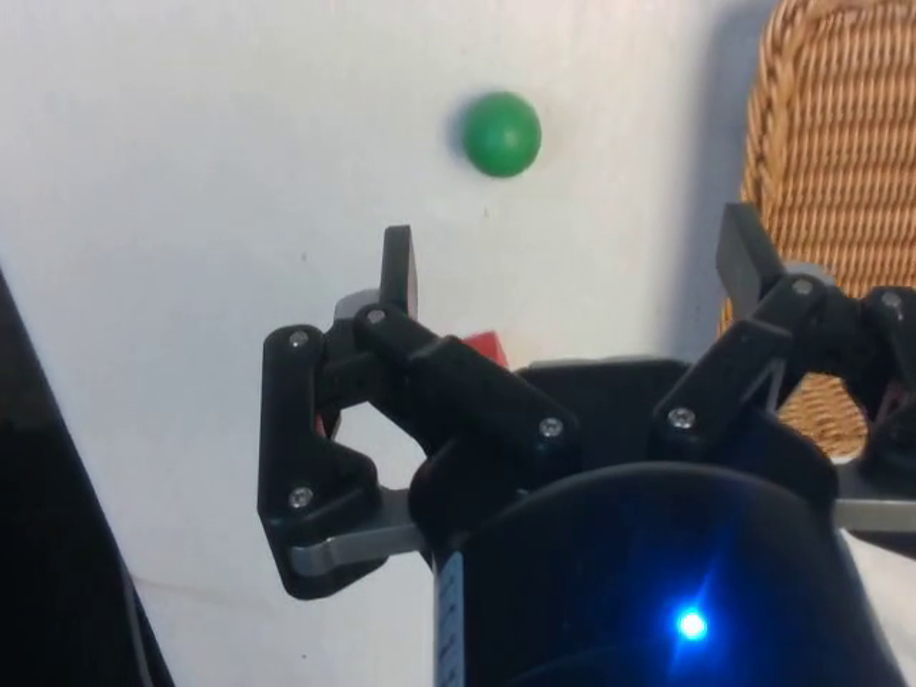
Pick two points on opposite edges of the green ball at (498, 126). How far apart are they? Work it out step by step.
Physical size ≈ 4.3 cm
Endpoints: (498, 92), (498, 178)
Size in the image = 178 - 92 = 86 px
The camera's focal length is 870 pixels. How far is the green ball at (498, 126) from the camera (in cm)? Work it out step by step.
Distance from the camera = focal length * physical size / size in the image = 870 * 4.3 / 86 = 43.5 cm
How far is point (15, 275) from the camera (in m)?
0.53
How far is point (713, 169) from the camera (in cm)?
50.6
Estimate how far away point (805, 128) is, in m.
0.48
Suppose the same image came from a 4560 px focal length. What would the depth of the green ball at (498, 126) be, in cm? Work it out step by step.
Distance from the camera = focal length * physical size / size in the image = 4560 * 4.3 / 86 = 228.0 cm
